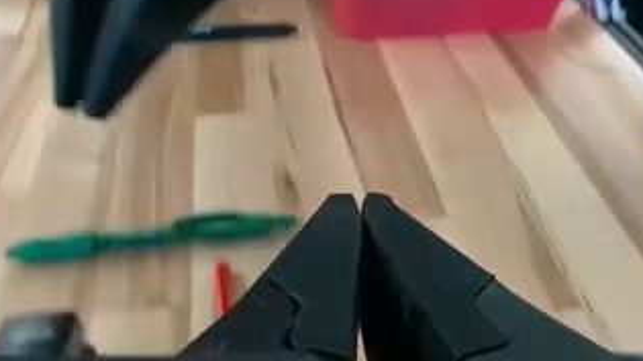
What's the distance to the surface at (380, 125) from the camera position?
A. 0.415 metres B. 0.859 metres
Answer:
A
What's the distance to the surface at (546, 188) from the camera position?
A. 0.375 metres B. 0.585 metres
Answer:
A
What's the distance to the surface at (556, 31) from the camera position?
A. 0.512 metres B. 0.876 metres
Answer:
A
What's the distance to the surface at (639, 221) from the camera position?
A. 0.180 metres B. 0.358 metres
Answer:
B
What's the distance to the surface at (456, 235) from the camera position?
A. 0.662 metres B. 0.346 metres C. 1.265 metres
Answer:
B
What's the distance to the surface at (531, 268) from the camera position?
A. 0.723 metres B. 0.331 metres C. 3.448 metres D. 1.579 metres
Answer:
B
